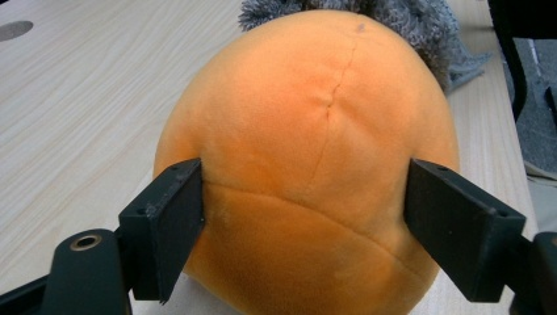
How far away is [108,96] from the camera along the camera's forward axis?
0.804 ft

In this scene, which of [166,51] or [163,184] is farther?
[166,51]

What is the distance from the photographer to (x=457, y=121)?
0.204 metres

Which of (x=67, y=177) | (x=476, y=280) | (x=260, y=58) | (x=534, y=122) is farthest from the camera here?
(x=534, y=122)

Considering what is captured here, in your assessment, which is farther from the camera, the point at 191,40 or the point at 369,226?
the point at 191,40

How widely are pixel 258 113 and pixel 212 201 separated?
1.18 inches

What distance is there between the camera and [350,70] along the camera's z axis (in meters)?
0.081

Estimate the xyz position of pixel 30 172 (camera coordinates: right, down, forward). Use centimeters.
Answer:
(-17.3, 1.0, 19.7)

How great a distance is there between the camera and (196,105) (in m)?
0.089

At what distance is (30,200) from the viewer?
183 millimetres

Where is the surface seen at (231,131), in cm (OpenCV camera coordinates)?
(-1.3, -0.7, 8.1)

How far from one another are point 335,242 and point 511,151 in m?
0.175

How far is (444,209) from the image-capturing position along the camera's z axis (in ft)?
0.239

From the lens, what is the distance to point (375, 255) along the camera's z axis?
8.2 centimetres

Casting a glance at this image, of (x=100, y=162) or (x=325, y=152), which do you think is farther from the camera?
(x=100, y=162)

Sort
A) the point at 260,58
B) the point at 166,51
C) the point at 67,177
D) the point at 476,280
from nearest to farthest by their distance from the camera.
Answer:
the point at 476,280
the point at 260,58
the point at 67,177
the point at 166,51

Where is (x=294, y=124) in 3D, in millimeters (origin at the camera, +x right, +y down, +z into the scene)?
(4, -9, 77)

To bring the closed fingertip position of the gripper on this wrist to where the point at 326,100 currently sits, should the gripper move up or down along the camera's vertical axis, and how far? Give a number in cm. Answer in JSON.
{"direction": "up", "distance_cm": 2.3}

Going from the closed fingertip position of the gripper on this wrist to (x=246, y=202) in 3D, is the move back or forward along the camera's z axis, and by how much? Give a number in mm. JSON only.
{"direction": "back", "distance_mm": 32}

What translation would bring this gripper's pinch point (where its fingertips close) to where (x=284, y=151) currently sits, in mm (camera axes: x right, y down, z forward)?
(-8, -9, -36)

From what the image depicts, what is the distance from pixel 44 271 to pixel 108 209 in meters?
0.043

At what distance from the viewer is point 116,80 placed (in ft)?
0.849

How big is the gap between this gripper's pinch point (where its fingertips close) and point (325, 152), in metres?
0.038

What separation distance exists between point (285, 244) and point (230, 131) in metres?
0.035

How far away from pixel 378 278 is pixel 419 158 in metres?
0.038

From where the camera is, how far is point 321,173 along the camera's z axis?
77mm
